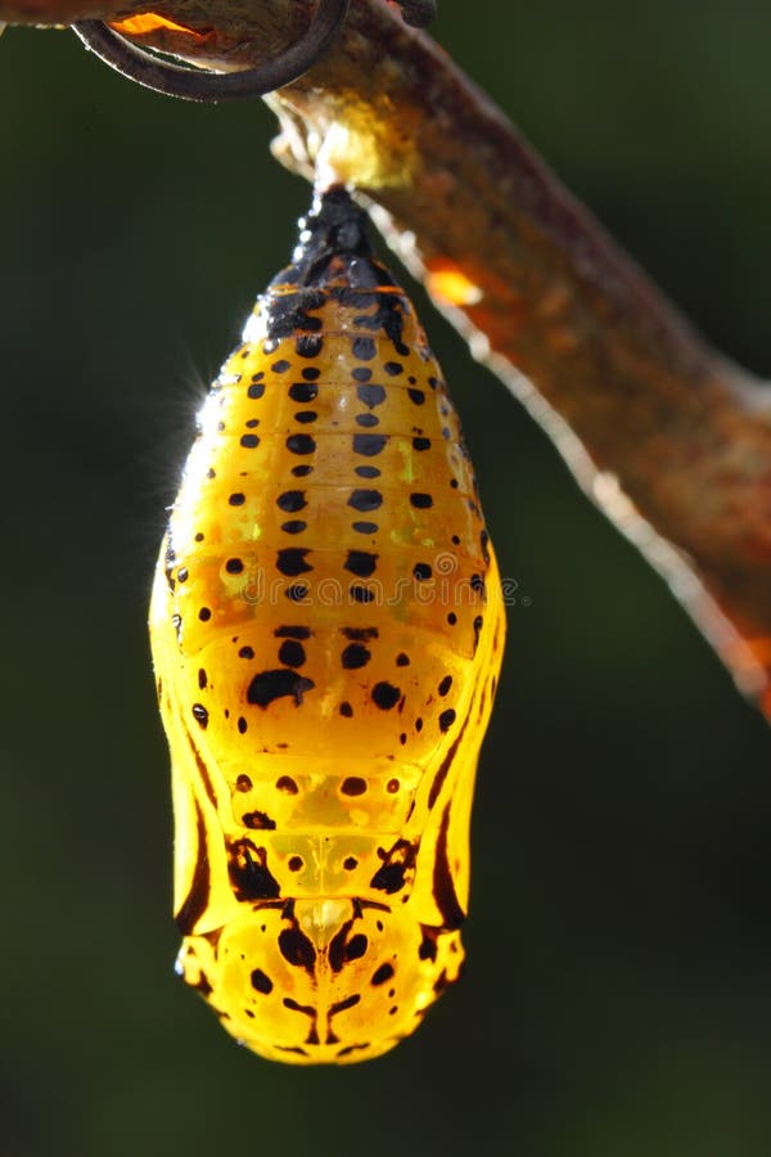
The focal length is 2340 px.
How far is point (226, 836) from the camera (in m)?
0.076
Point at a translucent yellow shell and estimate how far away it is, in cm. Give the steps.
Location: (324, 665)
Opposite edges: (318, 1057), (337, 196)
Apparent size = √((337 - 318)² + (1057 - 196)²) = 861 px
True size ≈ 2.8 cm
Distance = focal length × true size / apparent size = 2340 × 2.8 / 861 = 7.6 cm
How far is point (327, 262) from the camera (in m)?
0.077
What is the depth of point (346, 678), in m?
0.073
